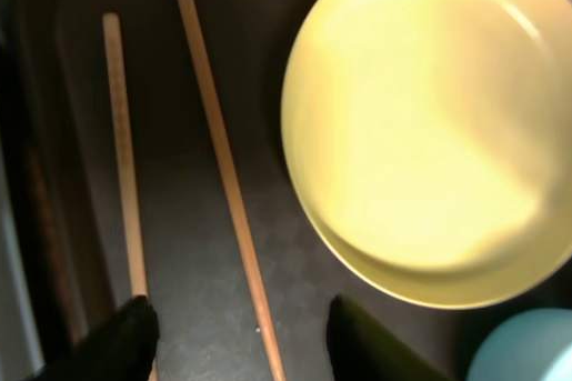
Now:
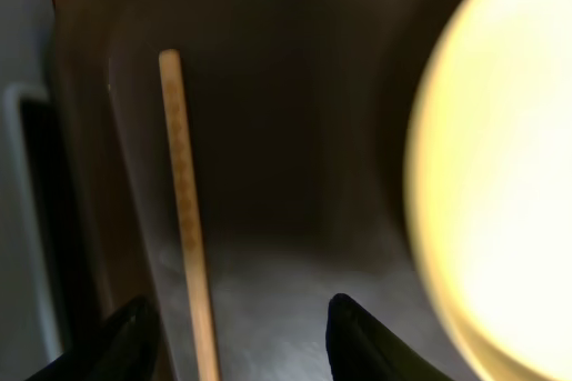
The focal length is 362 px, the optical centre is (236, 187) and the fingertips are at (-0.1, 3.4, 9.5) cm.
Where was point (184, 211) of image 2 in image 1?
[120, 137]
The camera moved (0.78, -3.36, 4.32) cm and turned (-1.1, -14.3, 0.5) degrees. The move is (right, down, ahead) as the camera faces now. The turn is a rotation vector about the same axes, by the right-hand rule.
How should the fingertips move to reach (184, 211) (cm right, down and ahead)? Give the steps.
Match in image 1: (120, 137)
Lens distortion: small
Without the rotation = (120, 137) rotated by (1.1, 14.3, -0.5) degrees = (213, 133)
Disparity in y = 133 - 211 = -78 px
Pixels from centre = 133 - 187 = -54 px
Depth = (focal length · move down - pixels from centre · move ahead) / disparity = (362 · (-3.36) - (-54) · 4.32) / (-78) = (-1216.32 - (-233.28)) / (-78) = -983.04 / (-78) = 12.6 cm
Right of the camera = (x - centre x) · depth / focal length = (184 - 236) · 12.6 / 362 = -1.8 cm
Down from the camera = (y - centre y) · depth / focal length = (211 - 187) · 12.6 / 362 = 0.8 cm
From the fingertips = (right, down, depth) - fingertips = (-1.8, 0.8, 12.6) - (-0.1, 3.4, 9.5) = (-1.7, -2.6, 3.1) cm
Would closing now pinch that exact spot? no
